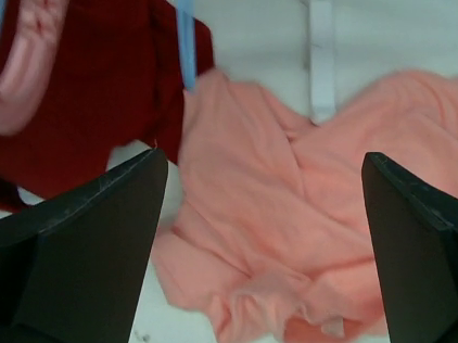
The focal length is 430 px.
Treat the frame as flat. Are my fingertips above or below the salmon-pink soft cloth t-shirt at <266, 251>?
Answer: above
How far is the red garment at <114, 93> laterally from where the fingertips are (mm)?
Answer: 163 left
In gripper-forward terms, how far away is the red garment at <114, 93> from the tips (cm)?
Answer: 20.6
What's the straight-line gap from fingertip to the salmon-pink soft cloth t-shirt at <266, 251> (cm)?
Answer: 34.1
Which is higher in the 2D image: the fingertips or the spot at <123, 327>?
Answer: the fingertips
